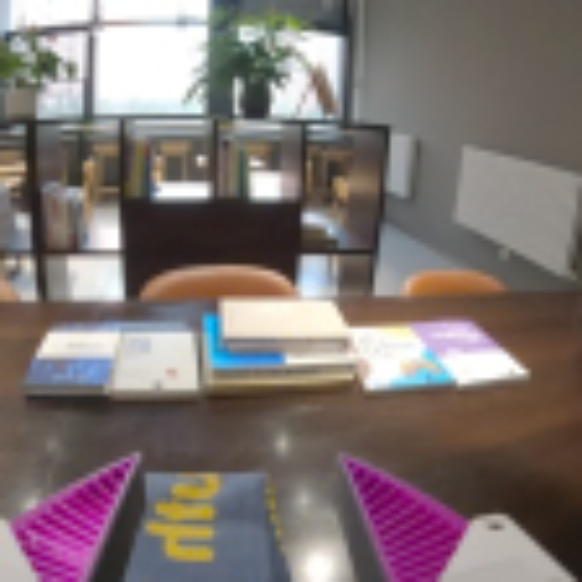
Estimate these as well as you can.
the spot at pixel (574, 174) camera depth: 2.510 meters
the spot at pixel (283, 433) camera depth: 0.662 meters
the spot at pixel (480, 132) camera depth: 3.466 meters
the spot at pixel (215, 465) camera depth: 0.586 meters
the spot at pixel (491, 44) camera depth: 3.075 meters
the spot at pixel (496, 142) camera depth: 3.292 meters
